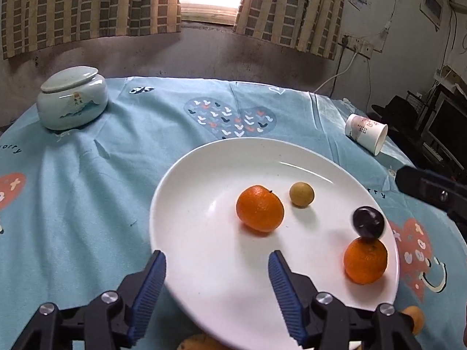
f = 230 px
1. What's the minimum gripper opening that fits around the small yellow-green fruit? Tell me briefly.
Probably around 2.9 cm.
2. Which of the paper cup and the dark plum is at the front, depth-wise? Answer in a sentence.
It's the dark plum.
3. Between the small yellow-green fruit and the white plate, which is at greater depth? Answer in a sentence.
The small yellow-green fruit is the farther one.
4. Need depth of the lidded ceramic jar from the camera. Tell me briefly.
About 27.0 cm from the camera.
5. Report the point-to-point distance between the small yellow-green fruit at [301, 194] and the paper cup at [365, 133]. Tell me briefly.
Approximately 27.1 cm.
